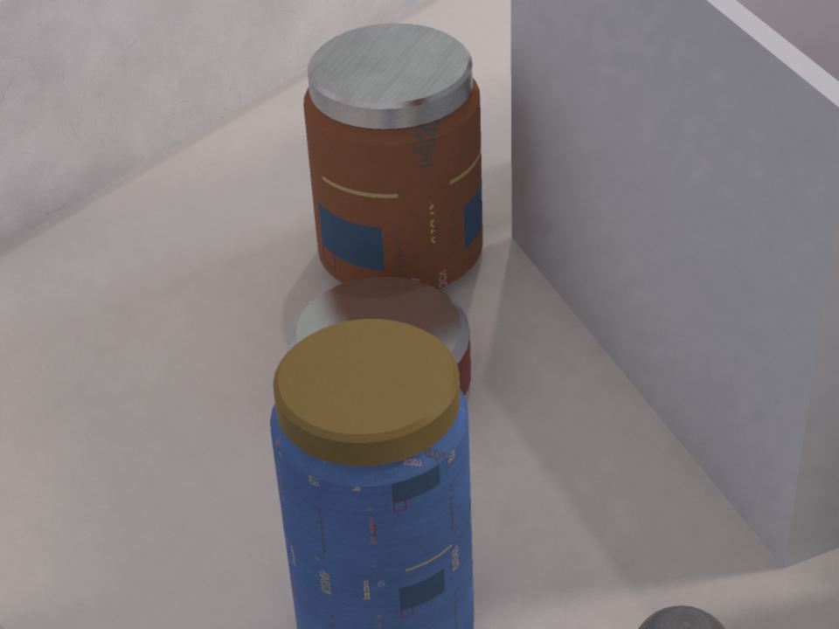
### How far away from the viewer does point 575,195 sit? In inches, please.
30.0 inches

### Which object, point 829,231 or the jar seen at 395,155, has more distance to the camera?
the jar seen at 395,155

### what is distance of point 502,21 to the camera
In inches, please.
41.0 inches

### What's the range from the camera to point 717,376? In inches, please.
26.6 inches

### is the camera less than 20 inches away from point 392,263
no

